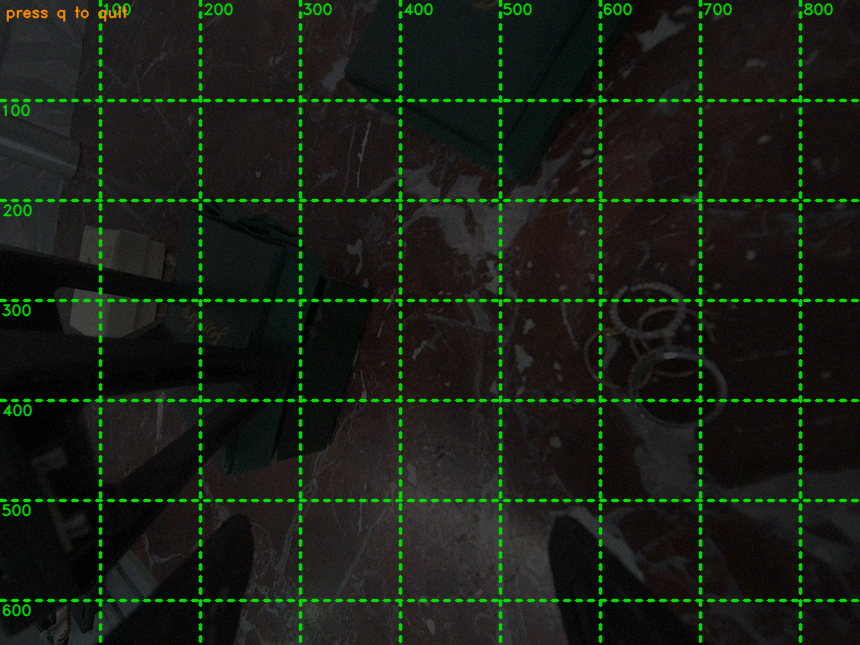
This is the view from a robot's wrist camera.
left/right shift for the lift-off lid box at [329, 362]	1.3 inches left
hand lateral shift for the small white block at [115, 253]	8.7 inches left
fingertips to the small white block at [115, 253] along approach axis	8.3 inches
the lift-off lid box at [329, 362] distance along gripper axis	3.2 inches
